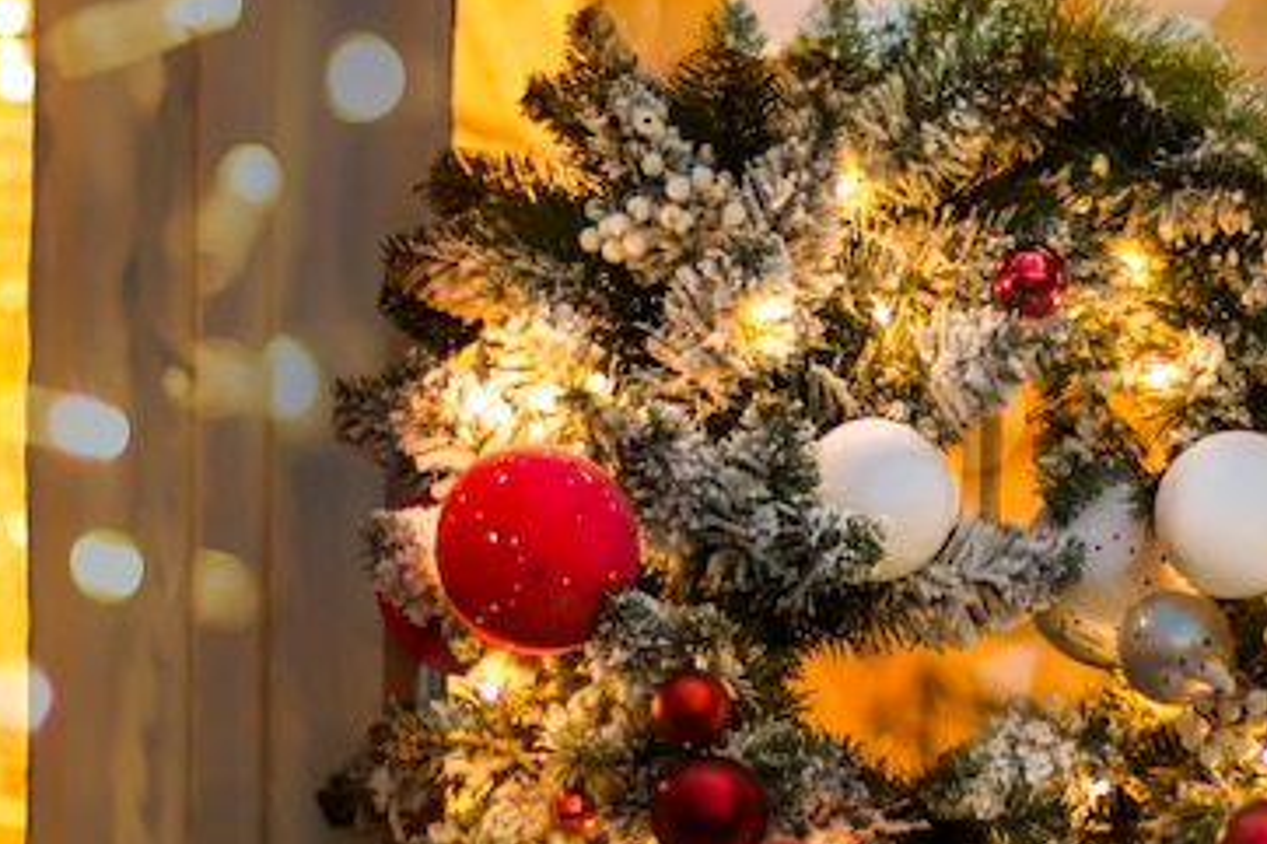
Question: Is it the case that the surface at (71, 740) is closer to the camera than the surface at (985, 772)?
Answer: no

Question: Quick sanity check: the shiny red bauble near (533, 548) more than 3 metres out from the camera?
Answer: no

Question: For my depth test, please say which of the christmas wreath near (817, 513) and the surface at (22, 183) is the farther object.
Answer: the surface at (22, 183)

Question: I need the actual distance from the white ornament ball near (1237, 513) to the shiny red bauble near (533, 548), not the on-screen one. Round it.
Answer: ~0.3 metres

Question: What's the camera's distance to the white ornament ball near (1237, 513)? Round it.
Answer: ~1.2 metres

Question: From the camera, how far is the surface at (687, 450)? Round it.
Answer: ~1.2 metres

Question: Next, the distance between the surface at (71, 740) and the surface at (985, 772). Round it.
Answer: ~0.5 metres

